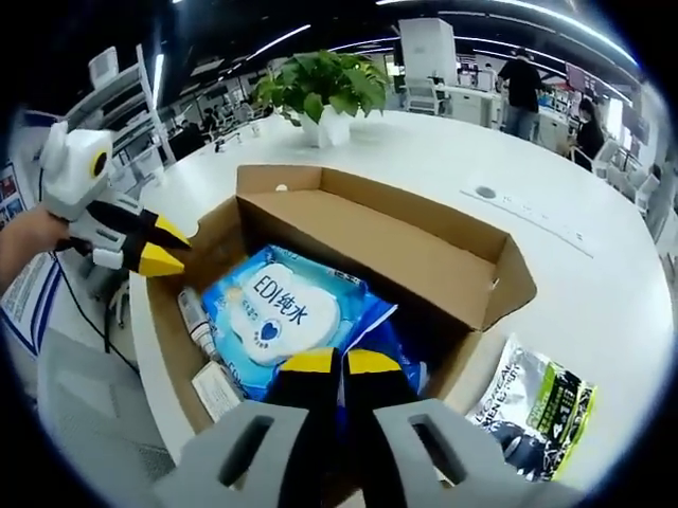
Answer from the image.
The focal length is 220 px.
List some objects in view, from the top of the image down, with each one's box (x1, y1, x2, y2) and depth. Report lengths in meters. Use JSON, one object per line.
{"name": "green potted plant", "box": [254, 51, 388, 147], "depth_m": 0.445}
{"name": "white office chair", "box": [405, 78, 441, 115], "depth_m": 2.438}
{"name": "white cabinet", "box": [450, 92, 486, 126], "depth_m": 2.091}
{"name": "white office chair", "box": [234, 103, 253, 123], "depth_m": 4.830}
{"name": "open cardboard box", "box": [147, 165, 536, 432], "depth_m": 0.160}
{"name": "blue wet wipes pack", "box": [202, 246, 396, 400], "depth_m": 0.161}
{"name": "white tube", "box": [177, 287, 219, 360], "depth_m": 0.206}
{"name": "small white box", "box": [192, 361, 242, 422], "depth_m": 0.117}

